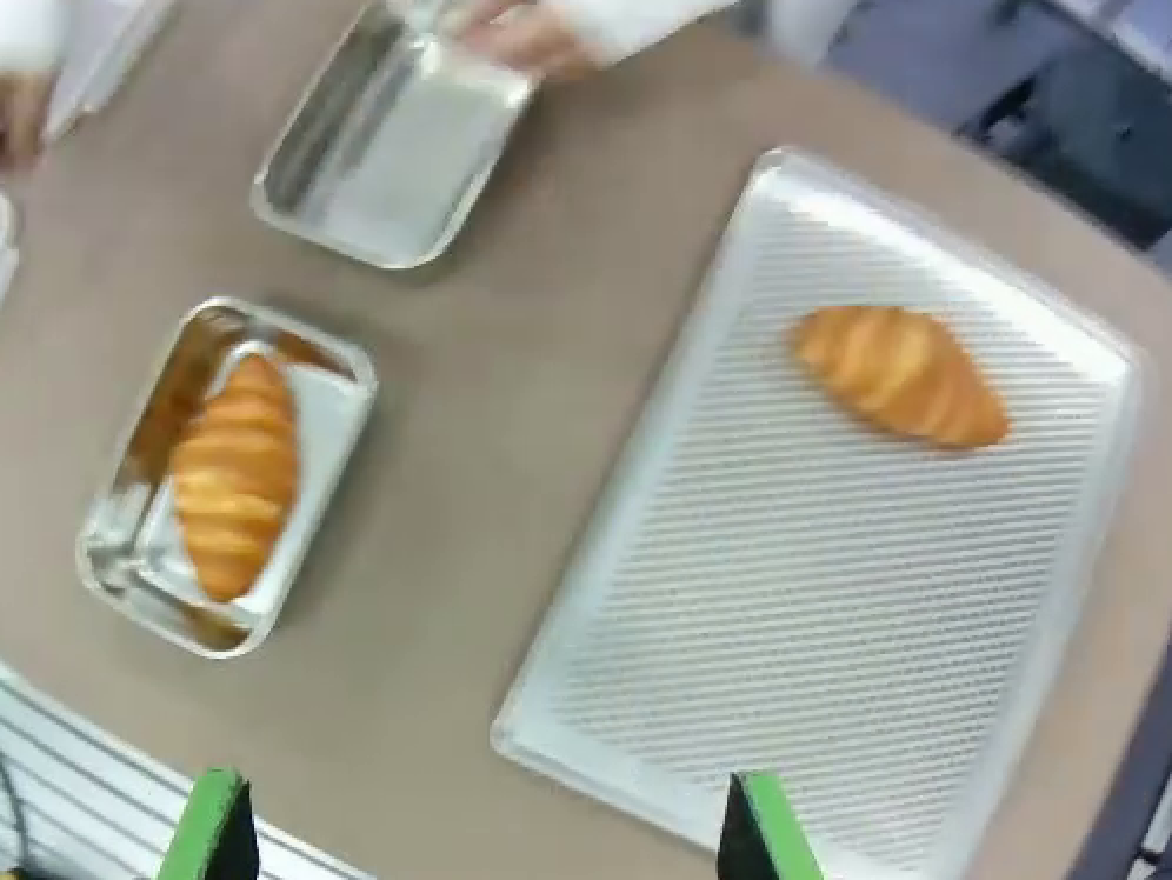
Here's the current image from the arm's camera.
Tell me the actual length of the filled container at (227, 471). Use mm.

Approximately 191 mm

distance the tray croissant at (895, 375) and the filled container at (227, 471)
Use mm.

Approximately 382 mm

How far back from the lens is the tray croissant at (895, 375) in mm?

Approximately 432 mm

